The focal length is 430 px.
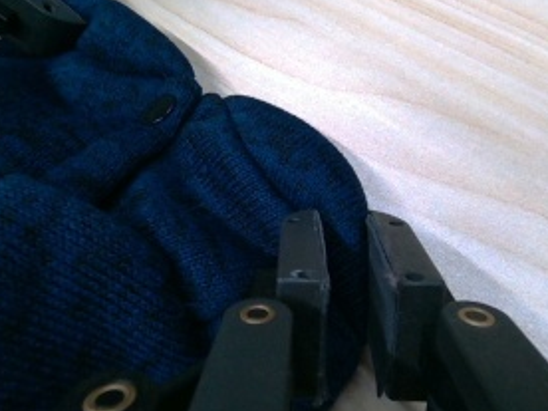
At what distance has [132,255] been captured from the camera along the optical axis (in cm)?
9.1

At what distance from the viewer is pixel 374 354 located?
8.3 cm

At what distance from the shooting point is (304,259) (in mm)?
77

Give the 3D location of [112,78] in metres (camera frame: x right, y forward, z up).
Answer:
(-0.049, 0.135, 0.039)

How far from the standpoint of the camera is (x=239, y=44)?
0.16 meters

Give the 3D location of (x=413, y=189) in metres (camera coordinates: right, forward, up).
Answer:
(0.040, 0.120, 0.004)

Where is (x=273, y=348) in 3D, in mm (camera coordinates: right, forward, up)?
(0, 59, -20)

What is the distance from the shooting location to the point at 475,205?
0.11 metres

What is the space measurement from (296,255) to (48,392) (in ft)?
0.16

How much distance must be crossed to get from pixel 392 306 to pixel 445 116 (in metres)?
0.08

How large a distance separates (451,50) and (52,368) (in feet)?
0.45

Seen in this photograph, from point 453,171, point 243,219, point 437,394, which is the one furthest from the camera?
point 453,171

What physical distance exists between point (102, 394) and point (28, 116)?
0.319 feet

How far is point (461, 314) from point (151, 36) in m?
0.12

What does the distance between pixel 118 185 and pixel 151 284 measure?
30mm

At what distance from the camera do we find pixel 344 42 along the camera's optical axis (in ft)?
0.48

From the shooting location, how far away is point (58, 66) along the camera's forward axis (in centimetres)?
14.2

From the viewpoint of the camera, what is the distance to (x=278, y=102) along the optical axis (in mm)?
144

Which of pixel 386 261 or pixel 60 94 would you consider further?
pixel 60 94

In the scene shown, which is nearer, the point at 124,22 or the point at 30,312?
the point at 30,312

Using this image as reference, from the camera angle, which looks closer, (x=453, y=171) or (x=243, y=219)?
(x=243, y=219)

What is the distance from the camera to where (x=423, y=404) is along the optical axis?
95 mm

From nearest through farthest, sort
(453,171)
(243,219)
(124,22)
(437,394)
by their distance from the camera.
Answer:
(437,394) < (243,219) < (453,171) < (124,22)
